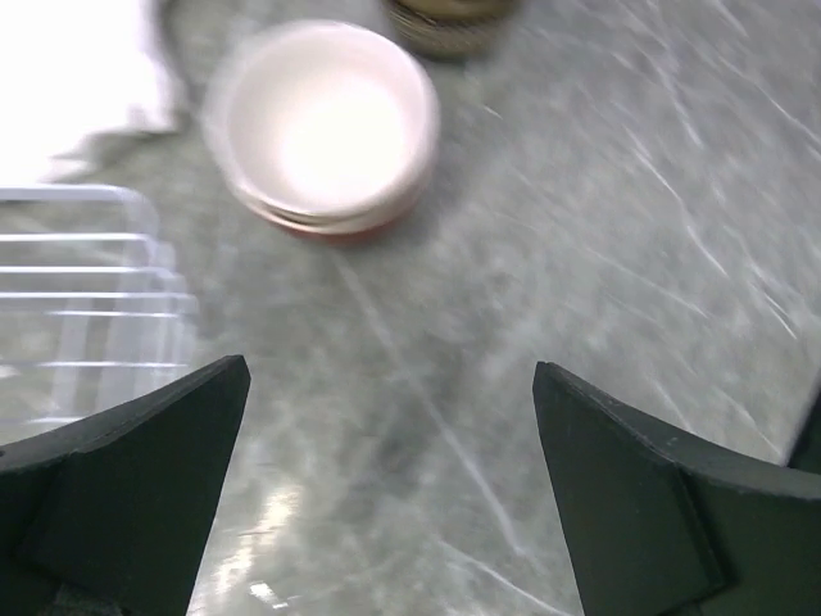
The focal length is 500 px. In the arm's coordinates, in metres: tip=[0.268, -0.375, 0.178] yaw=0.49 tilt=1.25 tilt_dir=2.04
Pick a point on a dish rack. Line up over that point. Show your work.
Dish rack: pixel (98, 311)
Going straight down, the gripper lands at: (389, 437)
Offset right in the picture ~ -0.184 m
Offset up in the picture ~ 0.073 m
Picture right, in the arm's axes = (cos(yaw), sin(yaw)) = (cos(0.49), sin(0.49)) = (0.882, 0.471)
Picture up, in the arm's axes = (-sin(yaw), cos(yaw)) = (-0.471, 0.882)
Move = offset right * picture right + offset up * picture up = -0.184 * (0.882, 0.471) + 0.073 * (-0.471, 0.882) = (-0.197, -0.022) m
Goal = tip + move = (0.268, -0.375) + (-0.197, -0.022) = (0.071, -0.397) m
Length of the move = sqrt((-0.197)**2 + (-0.022)**2) = 0.198 m
Lined up to begin with (within 0.02 m)? 0.198 >= 0.02, so no
